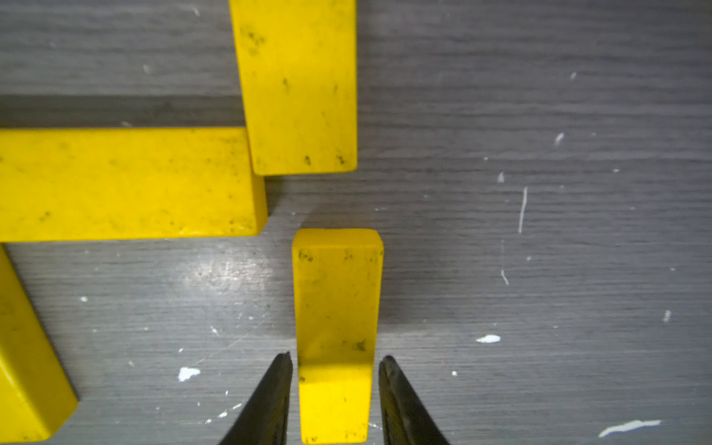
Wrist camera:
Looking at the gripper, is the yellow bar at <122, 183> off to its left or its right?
Left!

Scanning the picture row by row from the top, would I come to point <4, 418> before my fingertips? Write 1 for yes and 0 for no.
0

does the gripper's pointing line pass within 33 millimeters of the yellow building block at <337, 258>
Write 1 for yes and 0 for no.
0

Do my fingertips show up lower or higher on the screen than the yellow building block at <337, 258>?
Lower

